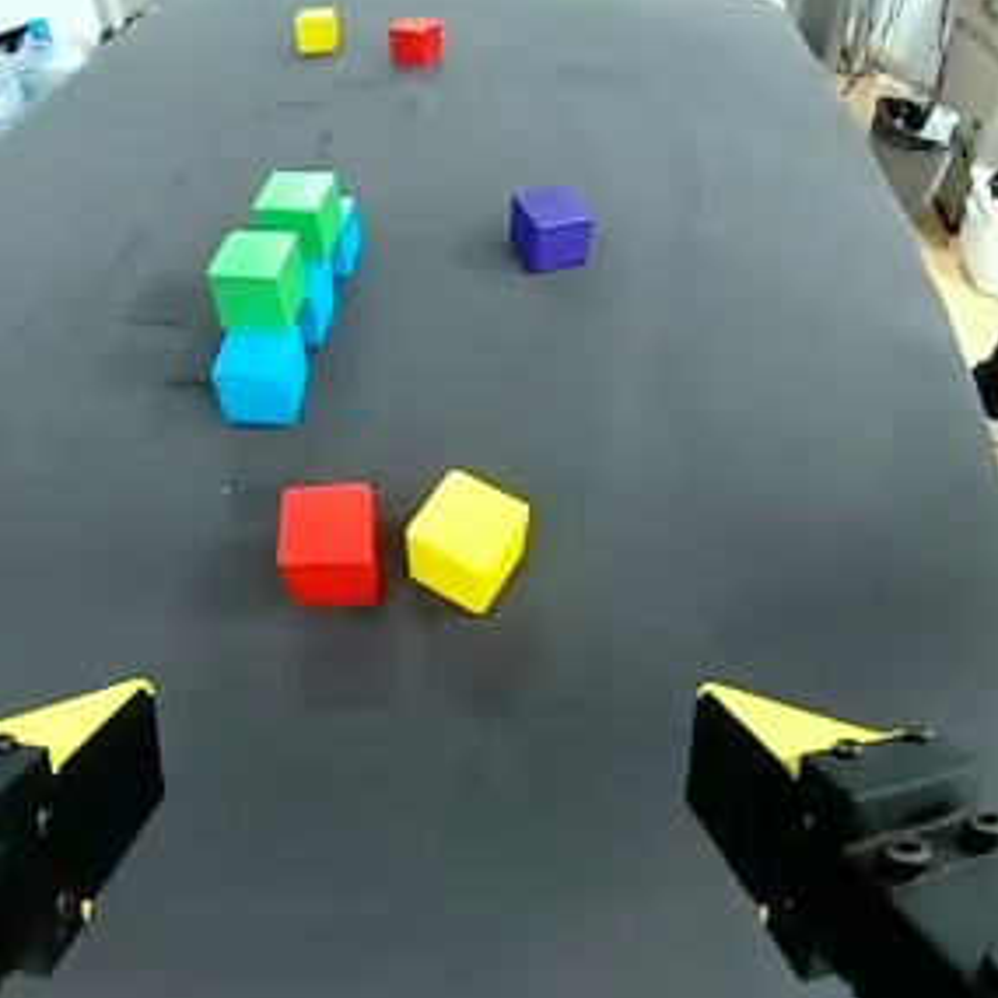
With the purple cube seen at column 548, row 215 as the reference, the red cube seen at column 330, row 558 lies to the left in the picture.
Relative to the purple cube seen at column 548, row 215, the blue cube seen at column 260, row 376 is, in the camera's directions, 12 cm to the left, 8 cm down and 6 cm back.
If the green cube seen at column 260, row 260 were picked up and set down at the yellow cube seen at column 463, row 541, it would have traveled across the image to the right.
Against the purple cube seen at column 548, row 215, in depth from the camera, the red cube seen at column 330, row 558 is closer.
The red cube seen at column 330, row 558 is the target; the vertical direction the green cube seen at column 260, row 260 needs to travel in the image is down.
Along the camera's depth axis, the purple cube seen at column 548, row 215 relative to the yellow cube seen at column 463, row 541 is farther.
